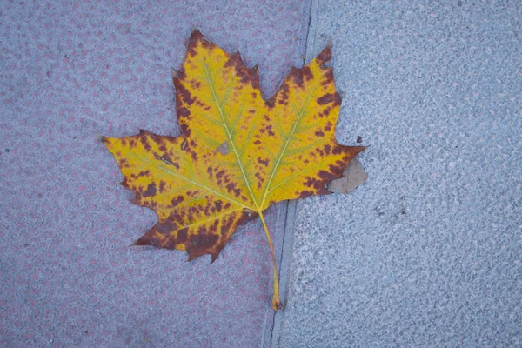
Question: Range to the leaf stem? Tell me briefly.
Answer: Roughly 38.4 centimetres from the viewpoint.

Question: What's the depth to the surface at <13, 8>? Tell me briefly.
Answer: Around 41.6 centimetres.

Question: Estimate the camera's range to the surface at <67, 39>. Tell me briefly.
Answer: Somewhere near 41.7 centimetres.

